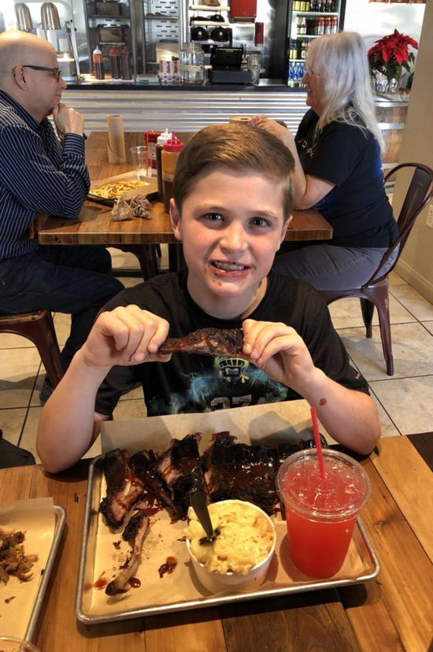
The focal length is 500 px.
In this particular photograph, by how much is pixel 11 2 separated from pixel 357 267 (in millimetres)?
6197

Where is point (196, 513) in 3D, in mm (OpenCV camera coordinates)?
(-33, 306, 813)

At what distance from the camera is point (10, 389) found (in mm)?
2637

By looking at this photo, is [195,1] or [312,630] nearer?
[312,630]

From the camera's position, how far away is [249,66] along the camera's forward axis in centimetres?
597

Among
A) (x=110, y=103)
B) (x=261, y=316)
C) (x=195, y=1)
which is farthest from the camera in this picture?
(x=195, y=1)

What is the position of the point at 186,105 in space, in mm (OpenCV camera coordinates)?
(-328, -2381, 5395)

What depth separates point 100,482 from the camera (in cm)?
98

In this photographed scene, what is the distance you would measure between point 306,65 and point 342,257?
98 centimetres

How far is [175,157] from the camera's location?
2.05m

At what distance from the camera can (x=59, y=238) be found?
6.45ft

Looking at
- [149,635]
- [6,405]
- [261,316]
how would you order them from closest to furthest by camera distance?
[149,635] → [261,316] → [6,405]

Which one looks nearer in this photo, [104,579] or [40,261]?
[104,579]

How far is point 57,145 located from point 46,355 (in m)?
1.08

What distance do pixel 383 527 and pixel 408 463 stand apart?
7.4 inches

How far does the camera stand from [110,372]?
121 cm

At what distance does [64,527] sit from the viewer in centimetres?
89

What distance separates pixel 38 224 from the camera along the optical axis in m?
2.19

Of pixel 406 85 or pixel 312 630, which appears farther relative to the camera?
pixel 406 85

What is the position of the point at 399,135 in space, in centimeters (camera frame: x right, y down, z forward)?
(207, -215, 565)

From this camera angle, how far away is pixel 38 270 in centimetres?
217

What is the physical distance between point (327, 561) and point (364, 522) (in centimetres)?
14

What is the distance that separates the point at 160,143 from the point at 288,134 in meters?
0.58
